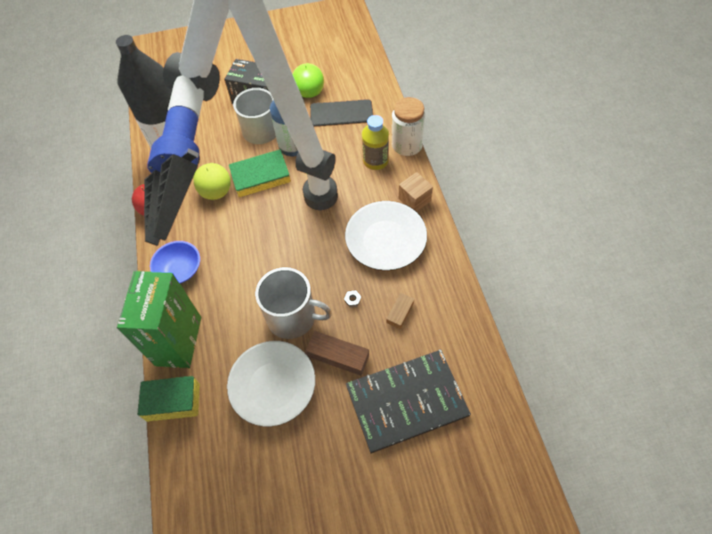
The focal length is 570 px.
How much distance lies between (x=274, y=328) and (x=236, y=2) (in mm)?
533

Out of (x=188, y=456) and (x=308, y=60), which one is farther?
(x=308, y=60)

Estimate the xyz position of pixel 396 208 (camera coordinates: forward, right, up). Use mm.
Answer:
(1130, 81, 116)

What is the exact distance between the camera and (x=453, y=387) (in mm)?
947

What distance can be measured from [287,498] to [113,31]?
236.0 centimetres

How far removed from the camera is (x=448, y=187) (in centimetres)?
201.0

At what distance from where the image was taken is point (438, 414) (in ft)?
3.04

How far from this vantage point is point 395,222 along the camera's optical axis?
1129 millimetres

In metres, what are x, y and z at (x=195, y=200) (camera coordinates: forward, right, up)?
(1.181, -0.335, 0.138)

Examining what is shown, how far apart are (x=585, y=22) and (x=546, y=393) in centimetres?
167.3

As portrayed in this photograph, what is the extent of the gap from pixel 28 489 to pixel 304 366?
1.09 m

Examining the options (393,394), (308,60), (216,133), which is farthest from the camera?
(308,60)

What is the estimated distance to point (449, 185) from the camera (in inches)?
79.29

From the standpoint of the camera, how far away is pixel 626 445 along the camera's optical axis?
5.079ft

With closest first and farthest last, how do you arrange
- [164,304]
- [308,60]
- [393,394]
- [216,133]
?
[164,304] → [393,394] → [216,133] → [308,60]

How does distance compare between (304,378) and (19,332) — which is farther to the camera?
(19,332)

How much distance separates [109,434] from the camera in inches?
63.67

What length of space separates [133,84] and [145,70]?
0.03 metres

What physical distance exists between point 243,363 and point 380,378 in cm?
23.8

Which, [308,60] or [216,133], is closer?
[216,133]

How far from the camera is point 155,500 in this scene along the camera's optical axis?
889 millimetres

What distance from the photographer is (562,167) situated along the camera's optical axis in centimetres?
203.4

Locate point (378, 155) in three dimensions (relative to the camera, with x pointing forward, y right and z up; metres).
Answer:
(1.163, 0.047, 0.230)
